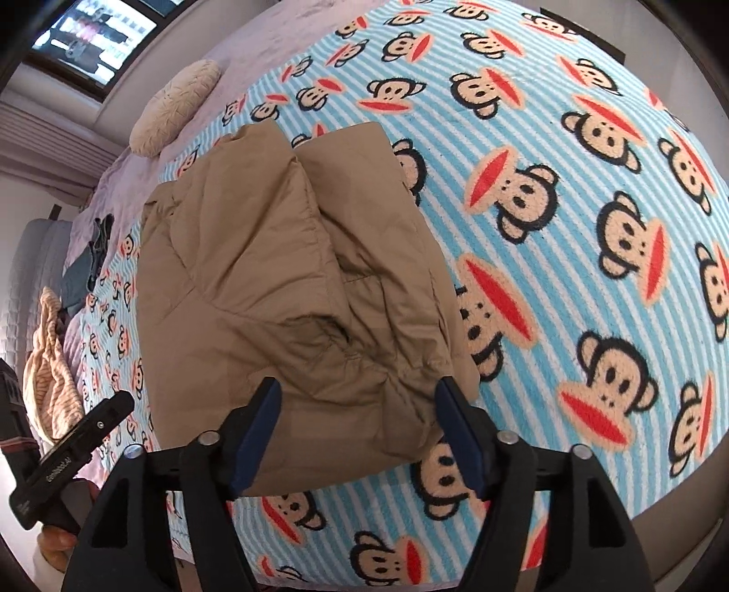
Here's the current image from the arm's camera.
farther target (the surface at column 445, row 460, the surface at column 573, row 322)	the surface at column 445, row 460
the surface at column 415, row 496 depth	188 mm
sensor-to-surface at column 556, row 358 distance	165 mm
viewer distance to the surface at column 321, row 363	176 mm
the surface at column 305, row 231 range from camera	179 mm
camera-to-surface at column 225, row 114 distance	441 mm
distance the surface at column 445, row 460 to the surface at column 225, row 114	687 mm
